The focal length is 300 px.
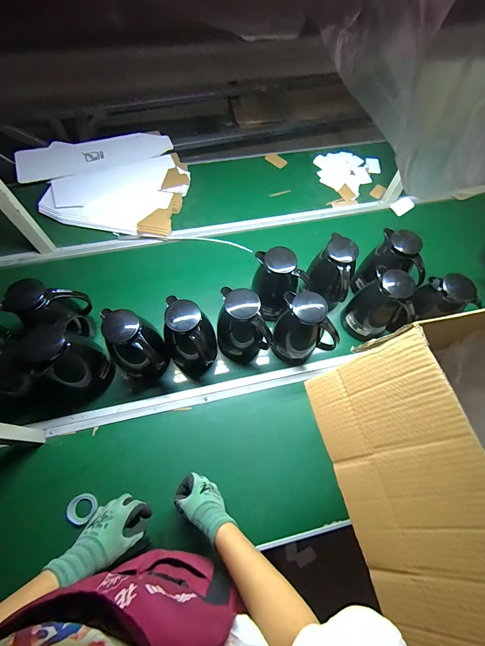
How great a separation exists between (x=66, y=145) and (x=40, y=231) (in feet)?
1.24

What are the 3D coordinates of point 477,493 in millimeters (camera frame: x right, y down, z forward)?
(273, 198, 342)

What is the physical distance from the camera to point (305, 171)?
1165 millimetres

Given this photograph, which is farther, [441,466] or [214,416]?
[214,416]

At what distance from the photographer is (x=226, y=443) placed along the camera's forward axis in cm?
73.7

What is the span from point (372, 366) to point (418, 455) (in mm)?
131

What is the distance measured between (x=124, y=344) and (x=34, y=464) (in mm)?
394

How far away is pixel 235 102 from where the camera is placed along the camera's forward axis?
91.54 inches

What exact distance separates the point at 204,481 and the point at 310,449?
0.897 ft

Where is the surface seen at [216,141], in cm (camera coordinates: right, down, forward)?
(-15.4, -108.3, 176.1)

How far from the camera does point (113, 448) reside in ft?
2.36

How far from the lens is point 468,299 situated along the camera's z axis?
0.68 m

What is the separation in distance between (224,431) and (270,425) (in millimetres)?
117

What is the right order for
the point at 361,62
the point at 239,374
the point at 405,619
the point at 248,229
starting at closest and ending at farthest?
the point at 361,62
the point at 405,619
the point at 239,374
the point at 248,229

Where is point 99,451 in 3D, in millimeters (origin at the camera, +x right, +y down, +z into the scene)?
(-348, 313, 719)

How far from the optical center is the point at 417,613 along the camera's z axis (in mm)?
385

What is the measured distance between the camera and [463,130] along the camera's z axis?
0.19 meters

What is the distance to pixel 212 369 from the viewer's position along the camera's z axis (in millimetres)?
824

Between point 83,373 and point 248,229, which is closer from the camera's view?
point 83,373

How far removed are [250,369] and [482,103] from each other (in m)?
0.71

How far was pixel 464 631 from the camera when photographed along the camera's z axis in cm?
34.4

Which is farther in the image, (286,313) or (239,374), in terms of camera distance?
(239,374)

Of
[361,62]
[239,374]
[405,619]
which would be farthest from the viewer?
[239,374]
